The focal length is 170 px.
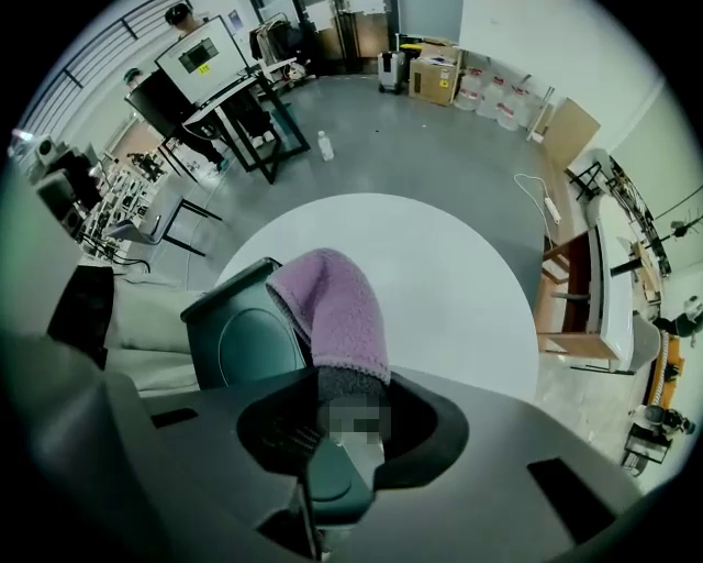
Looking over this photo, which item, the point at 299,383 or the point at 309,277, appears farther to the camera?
the point at 309,277

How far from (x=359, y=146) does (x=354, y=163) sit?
0.225 metres

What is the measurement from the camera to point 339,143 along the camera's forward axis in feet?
3.912

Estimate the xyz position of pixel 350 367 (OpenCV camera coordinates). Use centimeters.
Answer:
(-0.2, 3.9, 7.2)

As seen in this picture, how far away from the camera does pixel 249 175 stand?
1266mm

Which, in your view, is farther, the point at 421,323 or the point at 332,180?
the point at 332,180

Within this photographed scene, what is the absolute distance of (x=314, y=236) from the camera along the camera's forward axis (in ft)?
0.733

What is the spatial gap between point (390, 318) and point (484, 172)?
5.017ft

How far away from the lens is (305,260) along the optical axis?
10.9 centimetres

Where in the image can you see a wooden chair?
[571,298]

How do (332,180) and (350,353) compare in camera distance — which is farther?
(332,180)

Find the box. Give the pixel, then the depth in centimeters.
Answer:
(236, 342), 12.3 centimeters

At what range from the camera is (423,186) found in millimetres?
980

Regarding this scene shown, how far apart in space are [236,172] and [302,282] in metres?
2.079

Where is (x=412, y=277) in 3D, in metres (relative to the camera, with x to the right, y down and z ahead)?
(0.069, -0.007, 0.192)

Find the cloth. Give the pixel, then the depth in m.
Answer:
(331,309), 0.093 m

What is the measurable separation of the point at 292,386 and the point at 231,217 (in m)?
1.621

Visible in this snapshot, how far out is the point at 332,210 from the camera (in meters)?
0.227

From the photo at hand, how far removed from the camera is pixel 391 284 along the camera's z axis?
7.65 inches

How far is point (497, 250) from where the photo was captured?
2.647ft
